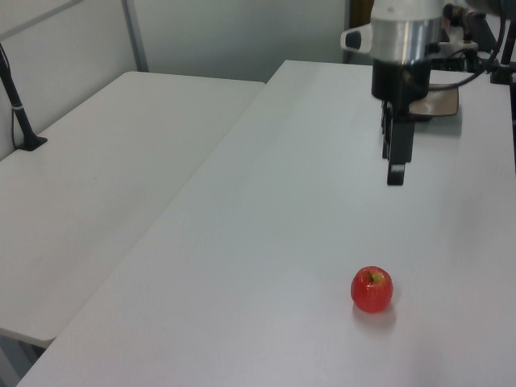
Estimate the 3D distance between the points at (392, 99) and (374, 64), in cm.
5.7
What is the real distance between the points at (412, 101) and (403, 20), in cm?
10.5
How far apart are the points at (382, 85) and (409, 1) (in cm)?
10.9
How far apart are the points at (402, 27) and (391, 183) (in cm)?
20.7
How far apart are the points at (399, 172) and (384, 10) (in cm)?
21.2
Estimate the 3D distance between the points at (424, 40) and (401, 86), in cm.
6.2
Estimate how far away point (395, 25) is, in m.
0.60
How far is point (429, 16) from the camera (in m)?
0.59
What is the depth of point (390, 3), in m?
0.59
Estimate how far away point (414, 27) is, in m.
0.59
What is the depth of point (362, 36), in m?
0.65
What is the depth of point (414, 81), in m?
0.63
